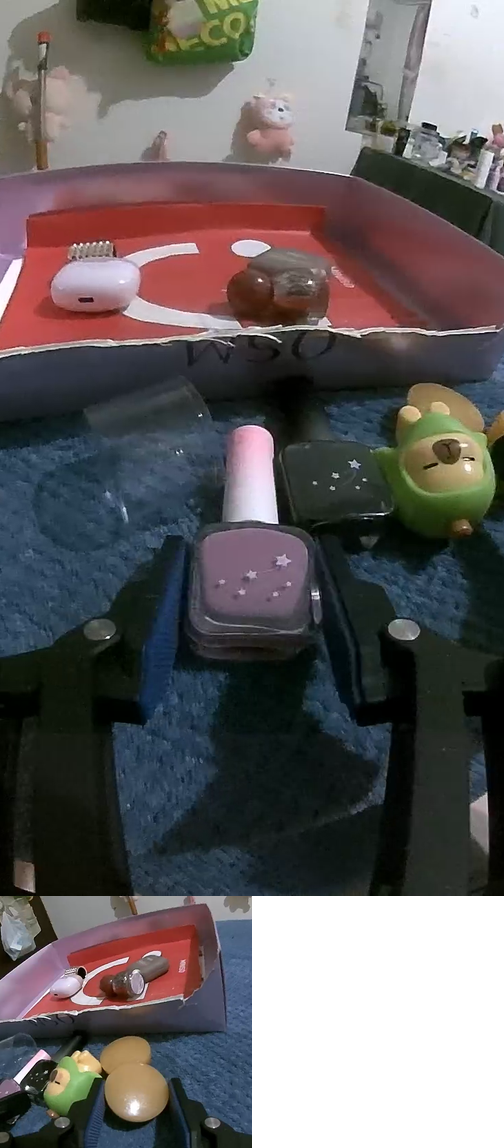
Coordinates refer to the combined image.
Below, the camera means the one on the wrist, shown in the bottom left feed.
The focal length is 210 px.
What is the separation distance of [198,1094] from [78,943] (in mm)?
358

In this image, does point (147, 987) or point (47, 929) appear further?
point (47, 929)

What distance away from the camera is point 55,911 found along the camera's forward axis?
55.28 inches

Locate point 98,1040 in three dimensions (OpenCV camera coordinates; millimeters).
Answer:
(-26, 17, 194)

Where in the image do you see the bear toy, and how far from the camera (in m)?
(64, 1084), 0.121 m

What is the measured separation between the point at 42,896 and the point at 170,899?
969 millimetres

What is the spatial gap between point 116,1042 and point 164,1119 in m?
0.068

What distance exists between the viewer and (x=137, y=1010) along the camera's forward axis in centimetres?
15.2

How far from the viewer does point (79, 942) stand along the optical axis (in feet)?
1.244

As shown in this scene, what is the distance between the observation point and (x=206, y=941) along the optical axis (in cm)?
28.9

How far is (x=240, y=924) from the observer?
35.0cm

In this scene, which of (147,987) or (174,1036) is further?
(147,987)

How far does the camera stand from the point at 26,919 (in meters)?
1.149

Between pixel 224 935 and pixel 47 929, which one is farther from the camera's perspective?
pixel 47 929

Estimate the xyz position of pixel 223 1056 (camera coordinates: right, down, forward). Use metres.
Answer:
(0.069, 0.024, 0.135)

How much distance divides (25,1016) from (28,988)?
2.65 inches

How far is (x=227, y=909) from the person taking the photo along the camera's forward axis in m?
1.136

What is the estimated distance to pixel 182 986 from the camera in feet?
0.715
